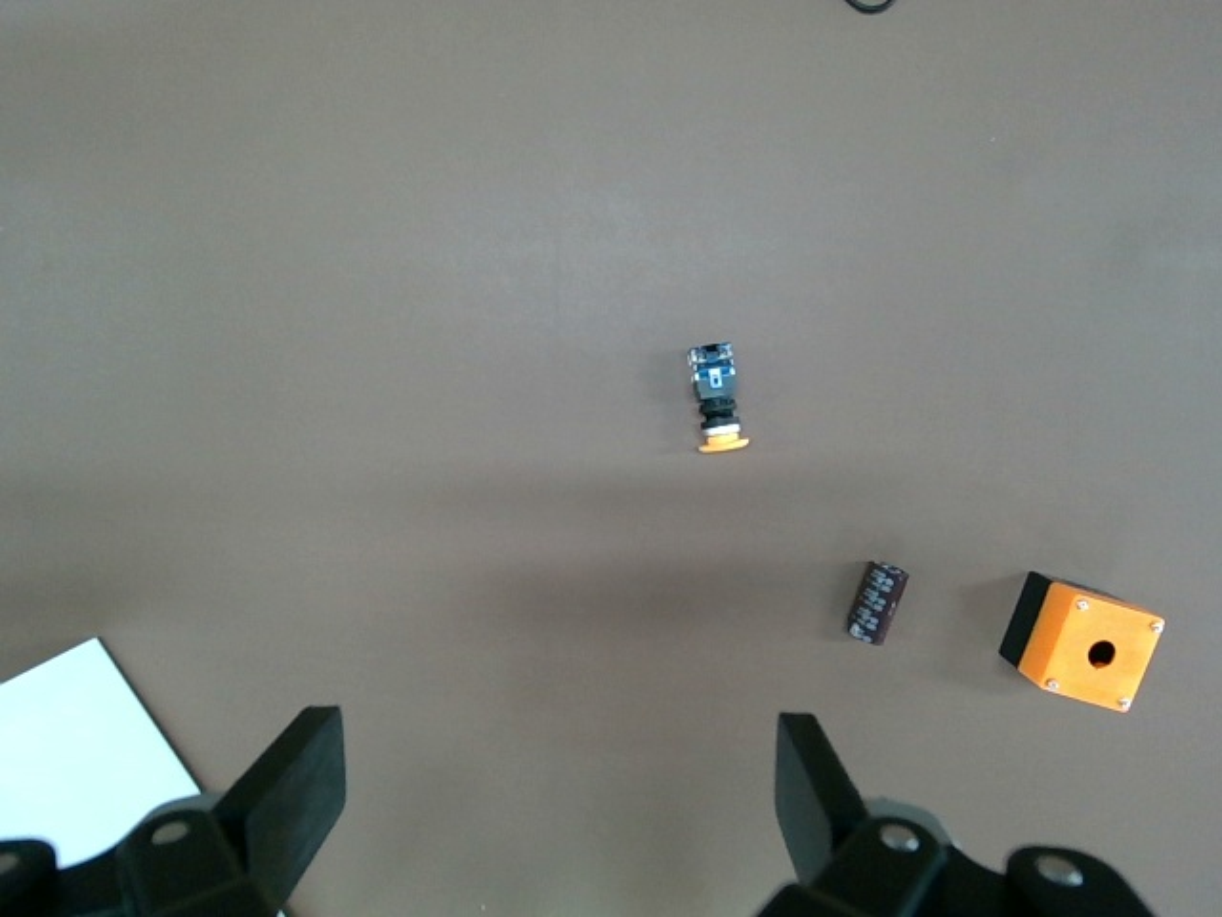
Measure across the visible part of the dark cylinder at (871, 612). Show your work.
Physical size ≈ 6.6 cm
Edge pixels: (861, 641), (890, 564)
Apparent size = sqrt((890 - 861)^2 + (641 - 564)^2) = 82 px
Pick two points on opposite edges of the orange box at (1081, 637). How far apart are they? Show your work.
Physical size ≈ 8.2 cm
Edge pixels: (1060, 694), (1099, 592)
Apparent size = sqrt((1099 - 1060)^2 + (694 - 592)^2) = 109 px
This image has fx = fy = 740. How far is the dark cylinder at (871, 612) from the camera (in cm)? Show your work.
Depth = focal length * physical size / apparent size = 740 * 6.6 / 82 = 59.6 cm
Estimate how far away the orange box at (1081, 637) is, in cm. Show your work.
Depth = focal length * physical size / apparent size = 740 * 8.2 / 109 = 55.7 cm
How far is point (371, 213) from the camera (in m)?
0.563
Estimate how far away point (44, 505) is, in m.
0.600
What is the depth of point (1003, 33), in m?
0.540
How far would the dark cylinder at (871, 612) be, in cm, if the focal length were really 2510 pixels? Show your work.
Depth = focal length * physical size / apparent size = 2510 * 6.6 / 82 = 202.0 cm
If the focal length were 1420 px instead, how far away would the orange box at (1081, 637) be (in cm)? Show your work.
Depth = focal length * physical size / apparent size = 1420 * 8.2 / 109 = 106.8 cm
